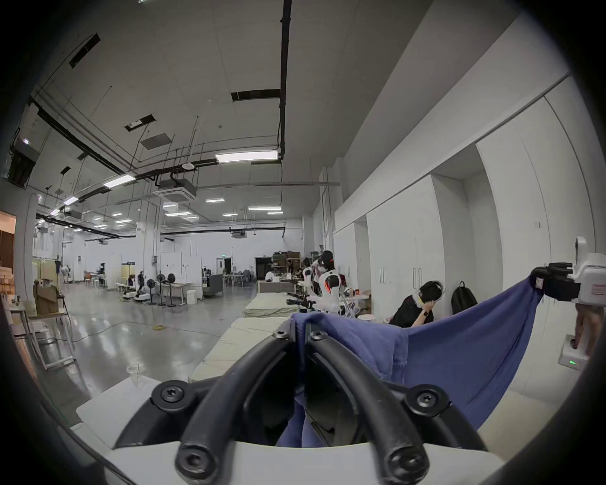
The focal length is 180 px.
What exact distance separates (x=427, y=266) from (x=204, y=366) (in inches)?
99.36

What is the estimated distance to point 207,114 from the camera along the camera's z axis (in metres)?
3.46

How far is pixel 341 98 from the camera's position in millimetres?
3436

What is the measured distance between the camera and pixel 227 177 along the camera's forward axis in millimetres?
6147

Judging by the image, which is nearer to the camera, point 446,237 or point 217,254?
point 446,237

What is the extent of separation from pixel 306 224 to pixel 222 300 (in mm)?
4797

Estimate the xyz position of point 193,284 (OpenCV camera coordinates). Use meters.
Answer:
(-4.124, 1.560, 5.838)

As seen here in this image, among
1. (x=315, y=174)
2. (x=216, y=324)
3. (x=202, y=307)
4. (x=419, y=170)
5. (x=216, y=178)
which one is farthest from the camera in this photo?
(x=315, y=174)

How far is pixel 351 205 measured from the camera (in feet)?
14.06

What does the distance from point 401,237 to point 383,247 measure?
51.0 centimetres

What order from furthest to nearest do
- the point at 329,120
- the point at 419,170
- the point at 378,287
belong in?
the point at 329,120 → the point at 378,287 → the point at 419,170

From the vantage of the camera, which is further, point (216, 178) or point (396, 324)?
point (216, 178)

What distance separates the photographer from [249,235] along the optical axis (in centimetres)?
775.2

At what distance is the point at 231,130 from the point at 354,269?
5.11 meters

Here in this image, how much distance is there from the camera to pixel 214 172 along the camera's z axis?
5820 millimetres

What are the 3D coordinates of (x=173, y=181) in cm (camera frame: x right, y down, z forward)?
(-316.6, -152.2, 346.8)

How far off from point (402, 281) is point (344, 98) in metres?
4.32

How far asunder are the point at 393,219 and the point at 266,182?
4.85 meters

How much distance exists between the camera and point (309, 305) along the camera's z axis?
205.4 cm

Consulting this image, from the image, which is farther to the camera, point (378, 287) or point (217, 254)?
point (217, 254)

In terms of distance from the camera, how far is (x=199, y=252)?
24.185 ft

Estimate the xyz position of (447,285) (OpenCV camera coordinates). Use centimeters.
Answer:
(150.1, 43.5, 144.5)

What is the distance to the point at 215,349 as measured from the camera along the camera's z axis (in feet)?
5.26
